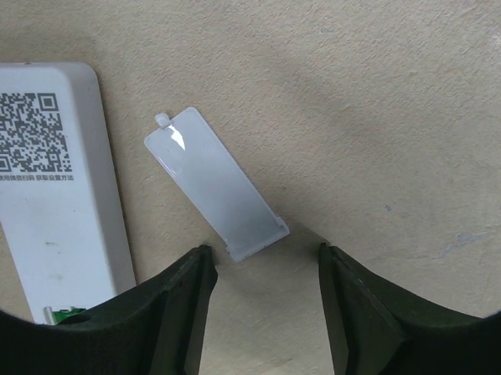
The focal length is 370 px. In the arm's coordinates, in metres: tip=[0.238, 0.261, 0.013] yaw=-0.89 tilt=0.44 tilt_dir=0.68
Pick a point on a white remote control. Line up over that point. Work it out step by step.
White remote control: at (30, 103)
Going straight down, the gripper lands at: (266, 241)
Offset right in the image ≈ -0.070 m
Offset up in the image ≈ 0.060 m
Image right, in the arm's axes = (cos(yaw), sin(yaw)) = (cos(-0.89), sin(-0.89)) = (0.629, -0.777)
Image up, in the arm's axes = (-sin(yaw), cos(yaw)) = (0.777, 0.629)
Move = offset right × image right + offset up × image up = -0.070 × (0.629, -0.777) + 0.060 × (0.777, 0.629) = (0.003, 0.092) m
New position = tip + move = (0.238, 0.261) + (0.003, 0.092) = (0.241, 0.353) m
Distance to move = √(0.003² + 0.092²) = 0.092 m
Lined up before the move (within 0.02 m)? 0.092 ≥ 0.02, so no
